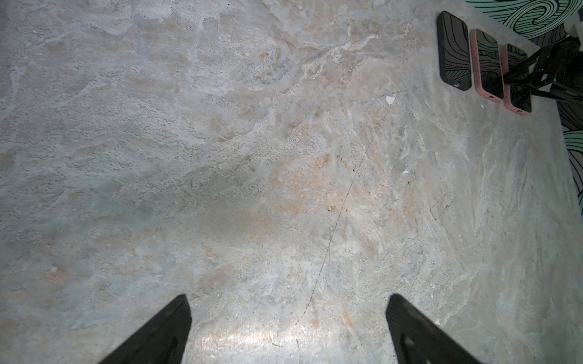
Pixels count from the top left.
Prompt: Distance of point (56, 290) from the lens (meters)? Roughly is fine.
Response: 0.16 meters

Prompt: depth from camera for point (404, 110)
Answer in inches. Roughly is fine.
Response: 13 inches

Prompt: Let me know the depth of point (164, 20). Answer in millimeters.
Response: 232 millimeters

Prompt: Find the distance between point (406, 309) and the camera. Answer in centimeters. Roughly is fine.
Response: 8 centimeters

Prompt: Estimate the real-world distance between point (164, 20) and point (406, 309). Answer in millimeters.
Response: 328 millimeters

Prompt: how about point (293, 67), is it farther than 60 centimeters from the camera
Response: no

